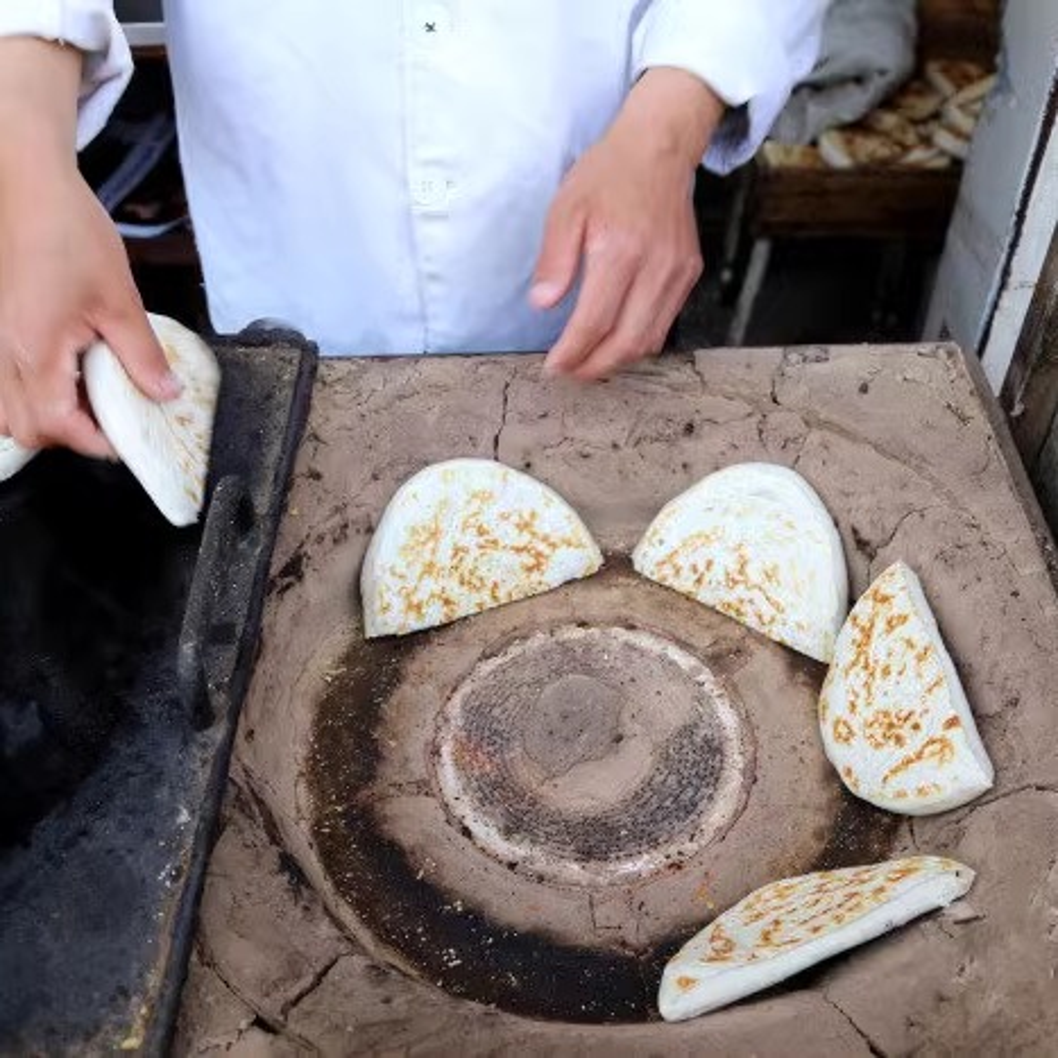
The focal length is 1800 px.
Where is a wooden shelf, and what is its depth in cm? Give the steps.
Pixel: (852, 202)
Endpoints: (753, 205), (954, 202)
Apparent size = sqrt((954 - 753)^2 + (205 - 202)^2) = 201 px
True size ≈ 22.9 cm
Distance = focal length * true size / apparent size = 1800 * 22.9 / 201 = 205.1 cm
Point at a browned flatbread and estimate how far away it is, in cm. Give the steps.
Pixel: (857, 148)
Endpoints: (821, 146), (902, 150)
Apparent size = sqrt((902 - 821)^2 + (150 - 146)^2) = 81 px
True size ≈ 9.2 cm
Distance = focal length * true size / apparent size = 1800 * 9.2 / 81 = 204.4 cm
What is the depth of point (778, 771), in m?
1.324
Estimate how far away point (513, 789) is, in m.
1.325
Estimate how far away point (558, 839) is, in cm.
129.9
